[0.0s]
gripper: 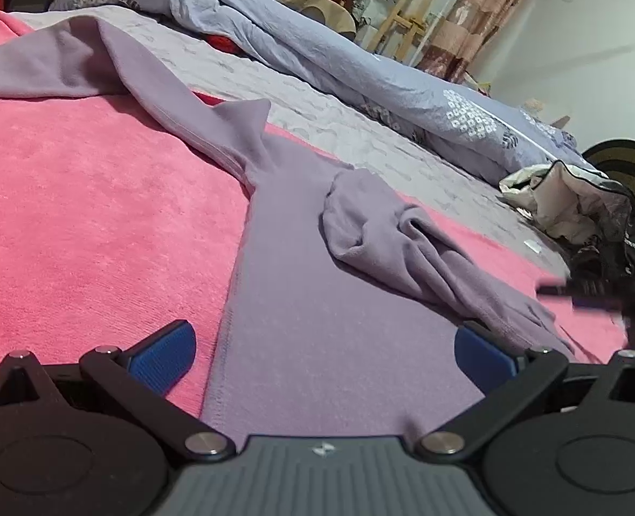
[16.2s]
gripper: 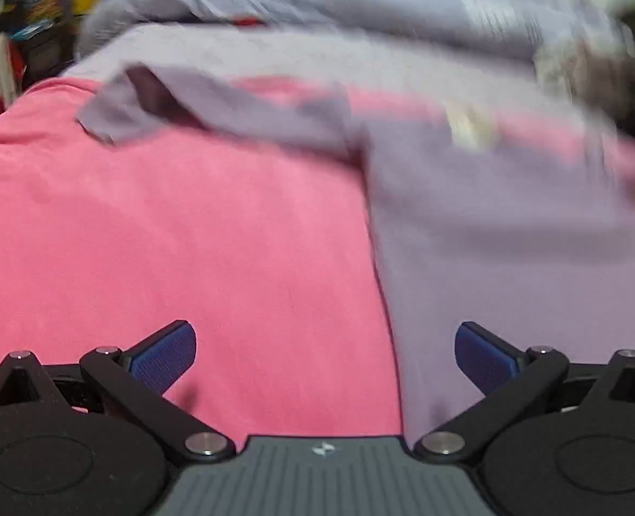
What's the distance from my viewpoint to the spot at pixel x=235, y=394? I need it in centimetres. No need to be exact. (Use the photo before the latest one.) about 13 cm
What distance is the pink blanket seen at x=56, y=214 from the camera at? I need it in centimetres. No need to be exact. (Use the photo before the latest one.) about 16 cm
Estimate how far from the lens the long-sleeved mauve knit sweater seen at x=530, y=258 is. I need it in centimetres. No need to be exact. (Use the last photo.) about 28 cm
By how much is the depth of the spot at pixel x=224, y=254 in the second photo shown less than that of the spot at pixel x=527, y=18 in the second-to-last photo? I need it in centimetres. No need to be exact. 187 cm
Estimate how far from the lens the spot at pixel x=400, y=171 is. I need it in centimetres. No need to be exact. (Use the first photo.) about 66 cm
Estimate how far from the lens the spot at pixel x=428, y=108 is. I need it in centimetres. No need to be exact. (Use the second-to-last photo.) about 99 cm
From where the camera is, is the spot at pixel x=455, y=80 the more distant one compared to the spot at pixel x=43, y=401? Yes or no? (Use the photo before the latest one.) yes
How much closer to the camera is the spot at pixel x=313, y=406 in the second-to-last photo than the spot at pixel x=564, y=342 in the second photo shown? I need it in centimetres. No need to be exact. 7 cm
